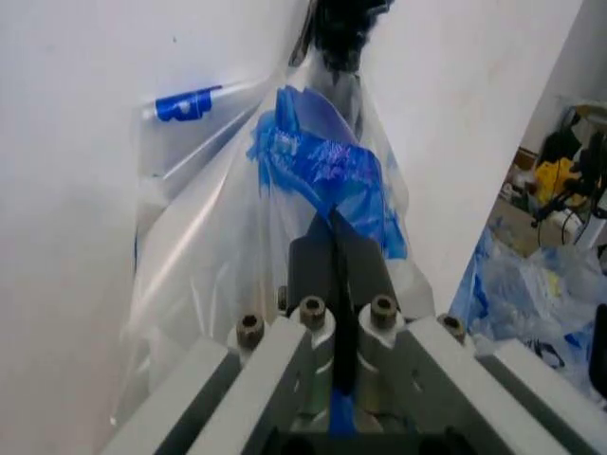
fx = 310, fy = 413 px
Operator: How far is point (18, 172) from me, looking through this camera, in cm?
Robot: 20 centimeters
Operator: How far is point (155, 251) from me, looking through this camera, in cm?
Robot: 26 centimeters
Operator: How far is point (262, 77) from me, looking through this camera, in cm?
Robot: 27 centimeters
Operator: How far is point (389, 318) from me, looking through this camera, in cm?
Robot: 8 centimeters
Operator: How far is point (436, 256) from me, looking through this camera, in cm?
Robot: 57 centimeters
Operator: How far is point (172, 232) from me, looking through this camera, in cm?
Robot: 26 centimeters
